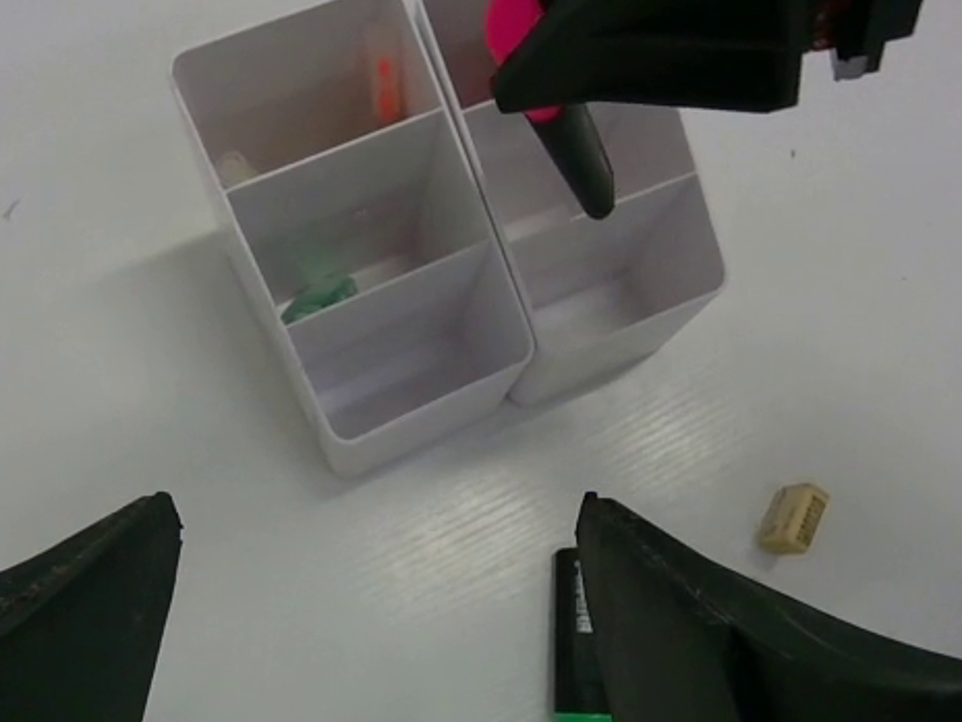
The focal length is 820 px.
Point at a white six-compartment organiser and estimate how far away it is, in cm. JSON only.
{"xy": [467, 276], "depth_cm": 35.0}
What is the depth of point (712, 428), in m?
0.410
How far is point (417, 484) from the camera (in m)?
0.390
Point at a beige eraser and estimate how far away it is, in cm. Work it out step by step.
Position in the image: (799, 507)
Opposite edges: (778, 553), (807, 484)
Size in pixels = sqrt((807 - 778)^2 + (553 - 484)^2) = 75 px
Real size: about 3.5 cm
Distance from the camera = focal length * real size / size in pixels = 820 * 3.5 / 75 = 38.3 cm
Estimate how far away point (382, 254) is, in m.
0.413
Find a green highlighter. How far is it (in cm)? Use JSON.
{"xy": [581, 718], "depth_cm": 35.0}
